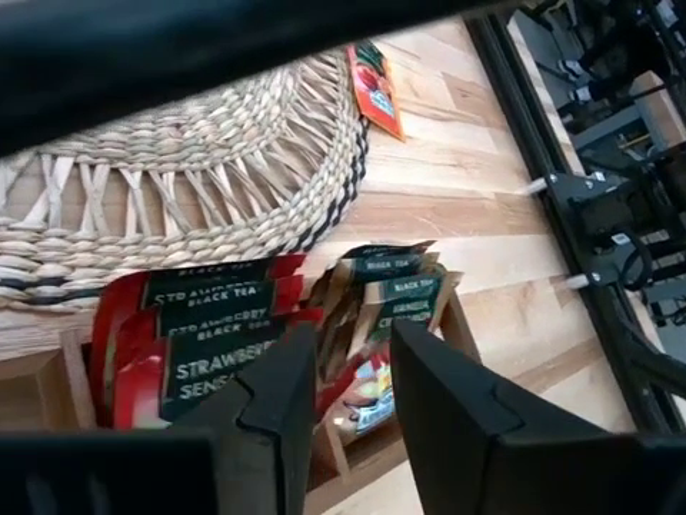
- Which is the closer of the two, the point at [309, 375] or the point at [512, 283]?
- The point at [309, 375].
- How much distance separates the camera from the point at [299, 130]?
- Roughly 279 millimetres.
- Taking 400 millimetres as the threshold, is the point at [177, 262] beyond it from the camera? Yes or no?
- No.
- the depth at the point at [263, 408]?
- Roughly 64 millimetres.
- Between the point at [396, 345] and the point at [472, 459], which is further from where the shot was taken?
- The point at [396, 345].
